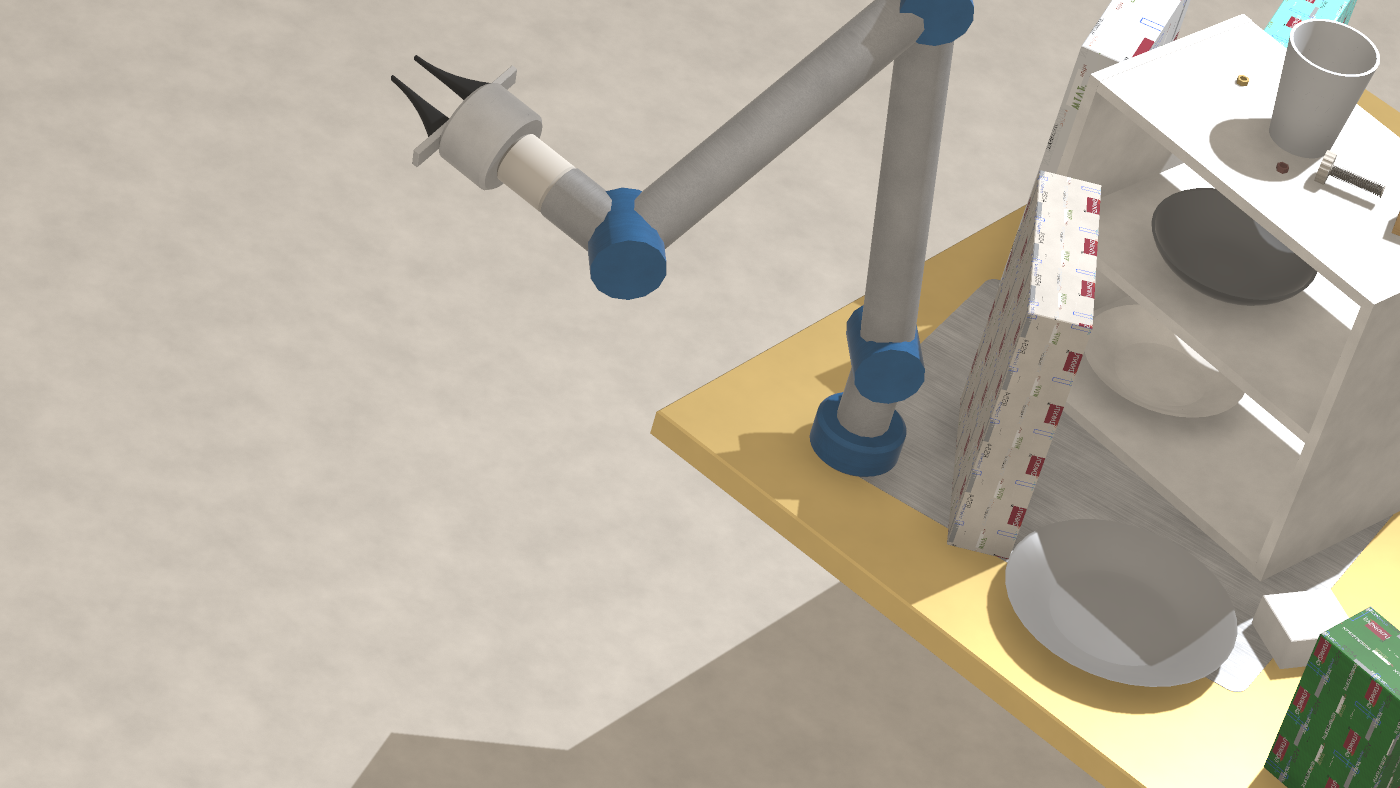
Prompt: What's the camera's distance to the spot at (1352,762)? Tell me briefly.
Response: Roughly 4.0m from the viewpoint.

Prompt: Checking: how far is the box seen at (1025,364) from the cup seen at (1320,85)? Tell me briefly.
Response: I get 0.4m.

Prompt: What is the direct line distance between the bowl seen at (1226,250) and the spot at (1156,619)? Tell me briefly.
Response: Just about 0.4m.

Prompt: From where this photo was taken, how far away is the box seen at (1025,364)? Tell me briefly.
Response: It's 4.1m away.

Prompt: From the camera, how far is the spot at (1205,248)? Tell me briefly.
Response: About 4.3m from the camera.

